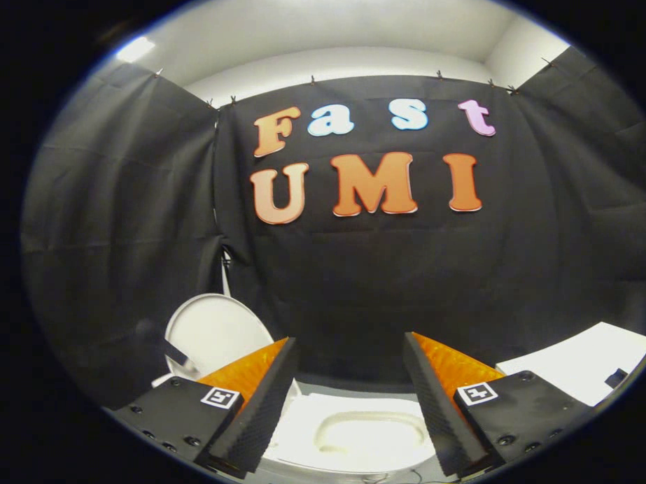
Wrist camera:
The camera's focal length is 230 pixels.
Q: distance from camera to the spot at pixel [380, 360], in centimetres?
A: 112.7 cm.
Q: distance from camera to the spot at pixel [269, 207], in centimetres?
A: 127.8 cm.
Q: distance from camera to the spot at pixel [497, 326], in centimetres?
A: 93.7 cm.
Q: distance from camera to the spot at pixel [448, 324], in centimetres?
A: 102.1 cm.
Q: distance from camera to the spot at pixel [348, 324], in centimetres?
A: 117.5 cm.
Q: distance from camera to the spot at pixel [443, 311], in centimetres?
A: 103.1 cm.
